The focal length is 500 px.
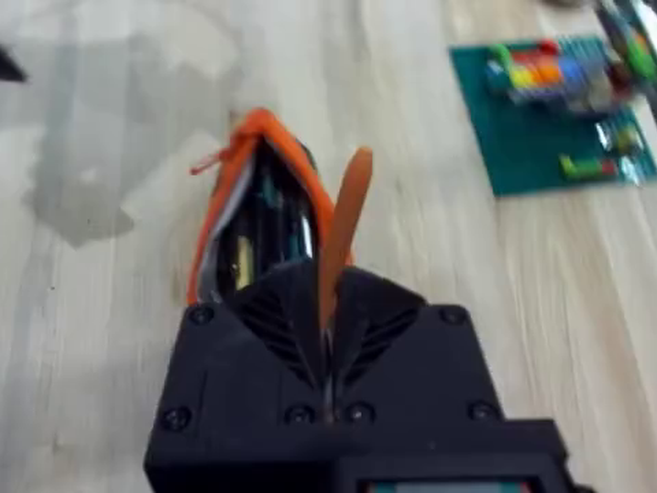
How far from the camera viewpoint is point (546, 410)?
38.4 cm

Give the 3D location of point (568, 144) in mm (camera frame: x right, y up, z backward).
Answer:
(221, 94, -461)

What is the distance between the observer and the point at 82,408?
355mm

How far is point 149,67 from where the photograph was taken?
460 millimetres

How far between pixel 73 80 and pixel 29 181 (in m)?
0.105

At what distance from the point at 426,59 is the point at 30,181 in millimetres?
373

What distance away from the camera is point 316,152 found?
0.442 meters

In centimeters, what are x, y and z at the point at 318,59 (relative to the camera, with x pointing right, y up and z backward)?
(-1.0, 18.0, -47.8)

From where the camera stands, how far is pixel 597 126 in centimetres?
46.9

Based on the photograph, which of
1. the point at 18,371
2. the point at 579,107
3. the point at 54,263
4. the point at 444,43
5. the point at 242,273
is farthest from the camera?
the point at 444,43

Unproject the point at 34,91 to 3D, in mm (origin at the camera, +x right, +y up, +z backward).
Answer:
(-262, 139, -441)

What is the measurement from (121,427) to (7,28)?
0.383 meters

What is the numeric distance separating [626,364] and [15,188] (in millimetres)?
513

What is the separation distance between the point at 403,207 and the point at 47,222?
0.959 ft

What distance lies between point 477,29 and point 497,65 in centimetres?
7.0

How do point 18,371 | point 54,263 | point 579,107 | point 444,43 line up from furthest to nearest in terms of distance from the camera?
point 444,43, point 579,107, point 54,263, point 18,371

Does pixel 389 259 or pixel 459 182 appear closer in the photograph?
pixel 389 259

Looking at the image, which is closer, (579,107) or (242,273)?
(242,273)

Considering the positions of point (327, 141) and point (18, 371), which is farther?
point (327, 141)

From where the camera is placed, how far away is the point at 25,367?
0.361 m

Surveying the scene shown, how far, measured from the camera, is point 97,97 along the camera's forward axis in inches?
17.49

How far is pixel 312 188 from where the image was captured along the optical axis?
0.325m

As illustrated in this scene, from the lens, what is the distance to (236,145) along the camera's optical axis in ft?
1.104
